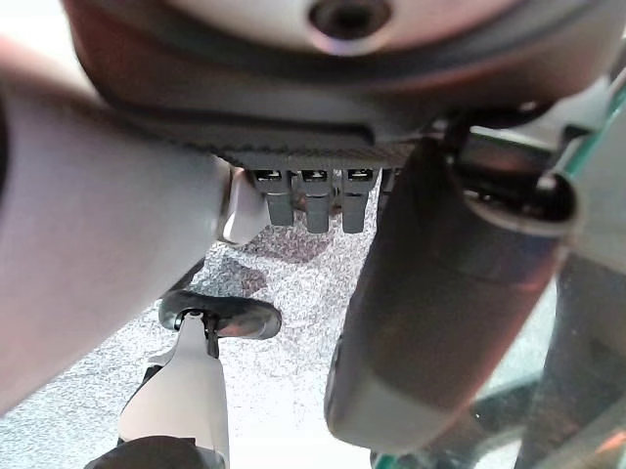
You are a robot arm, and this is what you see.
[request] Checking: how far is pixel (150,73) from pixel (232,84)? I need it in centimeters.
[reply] 1.3 centimeters
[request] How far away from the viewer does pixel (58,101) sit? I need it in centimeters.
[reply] Somewhere near 6.2 centimeters.
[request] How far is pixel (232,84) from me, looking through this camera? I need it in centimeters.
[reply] Approximately 5.0 centimeters.
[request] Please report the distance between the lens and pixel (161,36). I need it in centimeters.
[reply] Maybe 4.3 centimeters.
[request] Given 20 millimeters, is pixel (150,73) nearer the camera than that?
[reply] No.
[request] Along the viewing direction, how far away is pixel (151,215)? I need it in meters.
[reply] Looks like 0.092 meters.
